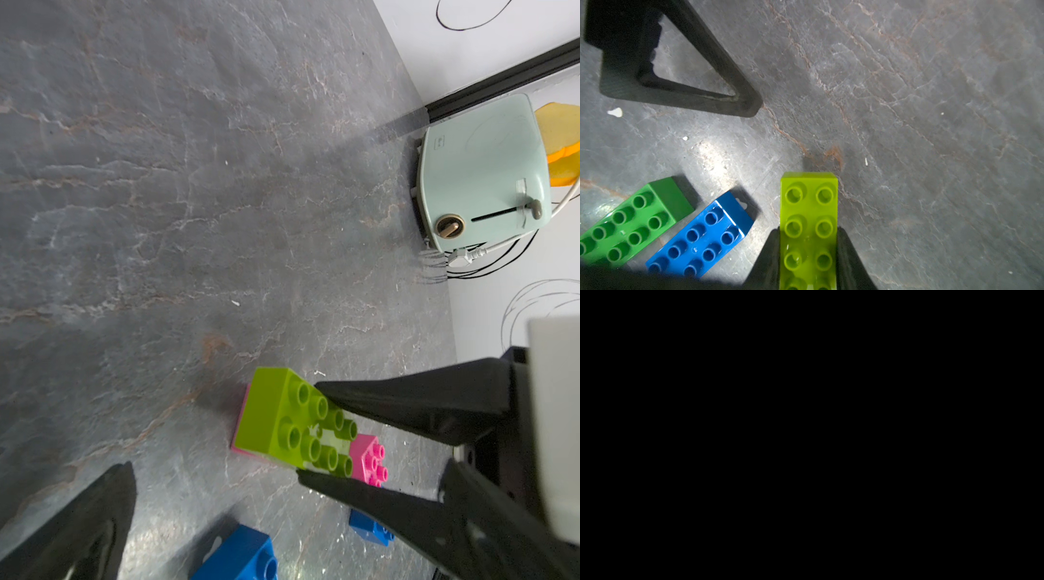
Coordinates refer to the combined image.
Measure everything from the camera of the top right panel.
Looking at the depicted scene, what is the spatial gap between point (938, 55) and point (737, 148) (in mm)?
176

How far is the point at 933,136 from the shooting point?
13.2 centimetres

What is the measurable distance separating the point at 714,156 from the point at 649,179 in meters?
0.053

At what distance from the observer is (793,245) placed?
8.7 centimetres

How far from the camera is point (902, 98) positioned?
0.429ft

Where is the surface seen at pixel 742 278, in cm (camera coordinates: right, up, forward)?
(-5.2, -10.0, 13.1)

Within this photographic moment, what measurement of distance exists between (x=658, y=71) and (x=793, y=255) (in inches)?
6.20

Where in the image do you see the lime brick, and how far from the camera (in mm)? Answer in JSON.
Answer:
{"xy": [808, 198], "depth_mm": 88}

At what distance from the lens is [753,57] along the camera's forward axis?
0.127 metres

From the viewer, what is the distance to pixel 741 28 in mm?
127

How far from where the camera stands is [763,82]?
12.8 centimetres

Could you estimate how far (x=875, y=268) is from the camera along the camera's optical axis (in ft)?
0.436

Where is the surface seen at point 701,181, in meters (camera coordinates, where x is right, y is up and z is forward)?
(-0.084, -0.027, 0.128)

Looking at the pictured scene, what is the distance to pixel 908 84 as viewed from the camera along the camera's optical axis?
0.131m

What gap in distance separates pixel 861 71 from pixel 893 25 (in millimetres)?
43

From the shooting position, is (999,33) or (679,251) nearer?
(679,251)

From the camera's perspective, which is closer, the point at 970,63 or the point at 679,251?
the point at 679,251
